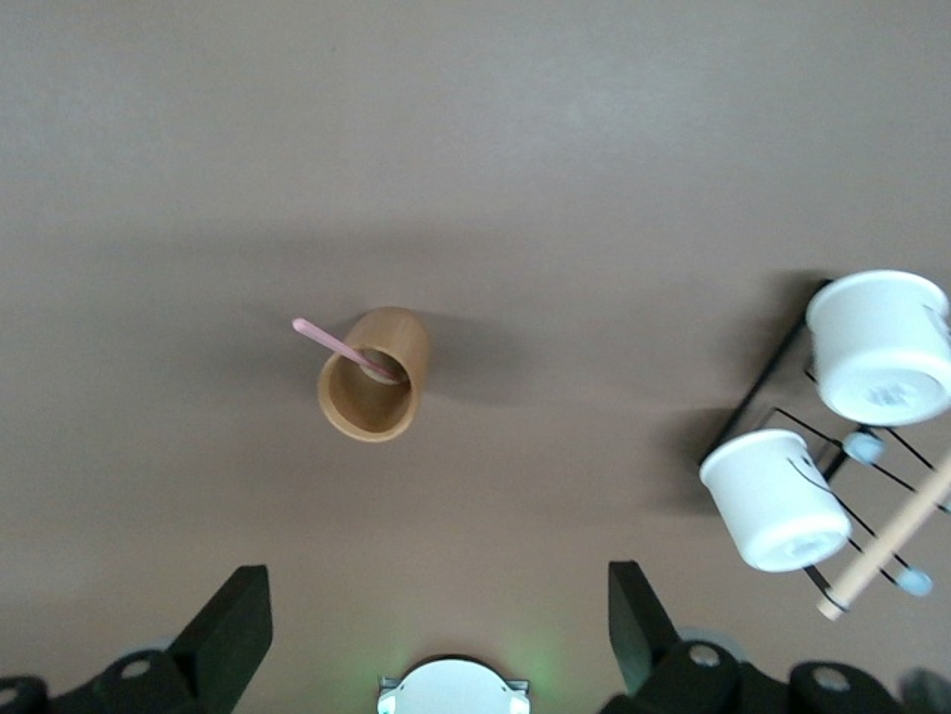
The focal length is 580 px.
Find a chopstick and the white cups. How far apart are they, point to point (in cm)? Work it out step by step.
Chopstick: at (342, 347), depth ≈ 41.6 cm
White cups: at (773, 499), depth ≈ 45.4 cm
Gap across the image ≈ 35.4 cm
Depth gap = 45.4 - 41.6 = 3.8 cm
Total distance = √(gap across the image² + depth gap²) = √(35.4² + 3.8²) = 35.6 cm
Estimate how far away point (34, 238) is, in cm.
53.8
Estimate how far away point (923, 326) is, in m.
0.413
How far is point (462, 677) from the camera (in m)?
0.673
